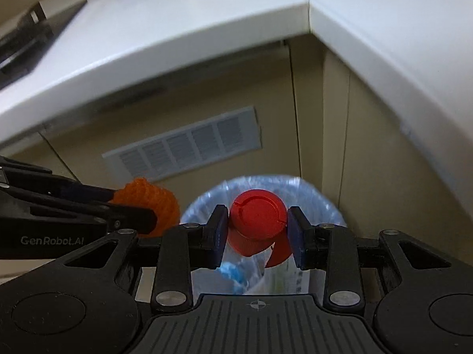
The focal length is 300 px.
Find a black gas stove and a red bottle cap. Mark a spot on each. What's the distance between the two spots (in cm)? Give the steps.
Black gas stove: pixel (12, 54), depth ≈ 41.1 cm
Red bottle cap: pixel (257, 214), depth ≈ 14.2 cm
Offset across the image ≈ 51.8 cm
Depth offset = 41.1 − 14.2 = 26.9 cm
Distance = √(offset across the image² + depth offset²) = √(51.8² + 26.9²) = 58.4 cm
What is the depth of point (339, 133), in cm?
39.9
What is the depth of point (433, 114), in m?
0.161
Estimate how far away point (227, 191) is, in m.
0.434
